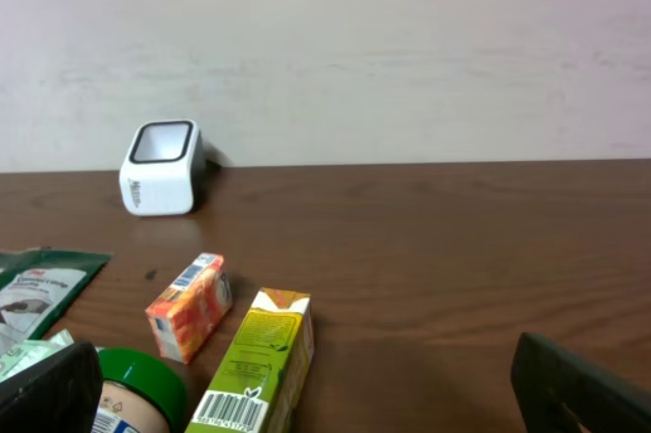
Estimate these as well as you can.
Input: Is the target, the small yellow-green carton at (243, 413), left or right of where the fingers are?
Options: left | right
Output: left
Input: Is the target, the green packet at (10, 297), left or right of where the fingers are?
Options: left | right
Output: left
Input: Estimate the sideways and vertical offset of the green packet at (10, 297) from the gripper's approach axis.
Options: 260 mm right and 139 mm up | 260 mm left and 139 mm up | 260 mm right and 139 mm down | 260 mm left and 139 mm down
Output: 260 mm left and 139 mm down
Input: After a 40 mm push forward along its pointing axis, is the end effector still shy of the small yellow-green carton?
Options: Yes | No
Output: Yes
